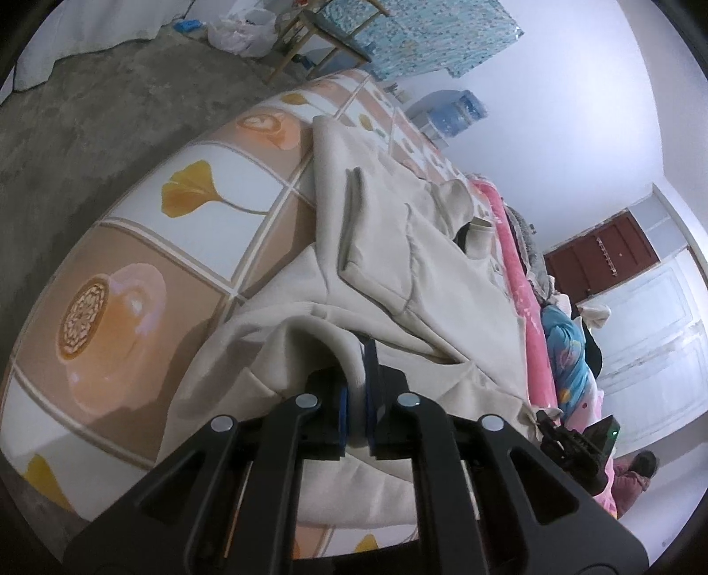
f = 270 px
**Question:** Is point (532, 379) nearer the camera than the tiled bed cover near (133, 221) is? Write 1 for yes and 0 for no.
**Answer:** 0

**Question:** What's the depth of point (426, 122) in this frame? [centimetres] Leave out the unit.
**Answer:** 169.4

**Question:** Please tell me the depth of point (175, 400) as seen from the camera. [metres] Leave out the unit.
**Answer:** 0.086

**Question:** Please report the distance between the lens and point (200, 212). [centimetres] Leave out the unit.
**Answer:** 12.9

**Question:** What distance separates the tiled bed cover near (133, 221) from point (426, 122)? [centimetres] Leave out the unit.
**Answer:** 205.7

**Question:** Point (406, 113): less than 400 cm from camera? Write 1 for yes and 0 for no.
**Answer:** 1

